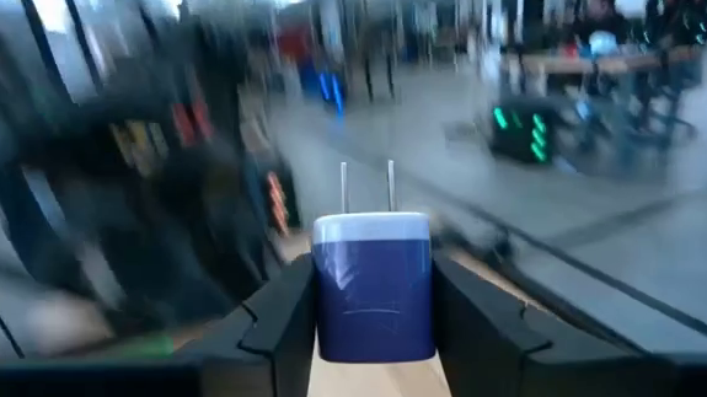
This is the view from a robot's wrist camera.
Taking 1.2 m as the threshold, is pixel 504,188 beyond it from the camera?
yes
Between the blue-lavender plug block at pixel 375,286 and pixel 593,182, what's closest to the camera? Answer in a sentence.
The nearer one is the blue-lavender plug block at pixel 375,286.
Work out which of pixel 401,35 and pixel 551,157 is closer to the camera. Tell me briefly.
Should be pixel 551,157.
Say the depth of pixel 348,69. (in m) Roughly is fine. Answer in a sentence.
It's roughly 4.5 m from the lens.
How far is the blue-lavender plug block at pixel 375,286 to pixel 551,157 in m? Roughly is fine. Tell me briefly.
About 3.6 m, straight-line.
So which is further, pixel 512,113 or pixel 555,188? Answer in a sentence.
I think pixel 512,113.
